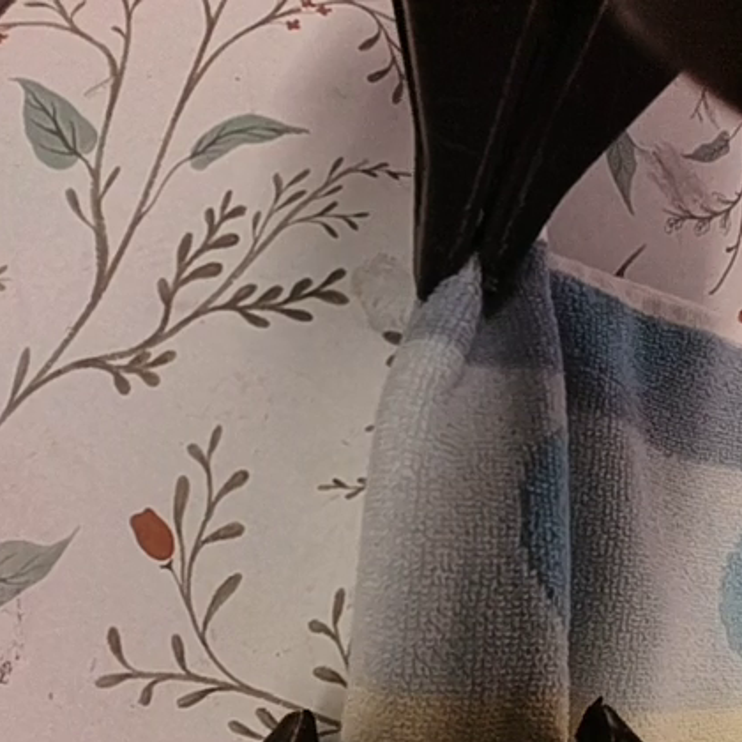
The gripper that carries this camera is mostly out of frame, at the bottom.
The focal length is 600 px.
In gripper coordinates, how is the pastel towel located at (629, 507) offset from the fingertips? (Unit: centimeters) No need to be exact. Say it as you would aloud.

Right: four centimetres, up: one centimetre and forward: five centimetres.

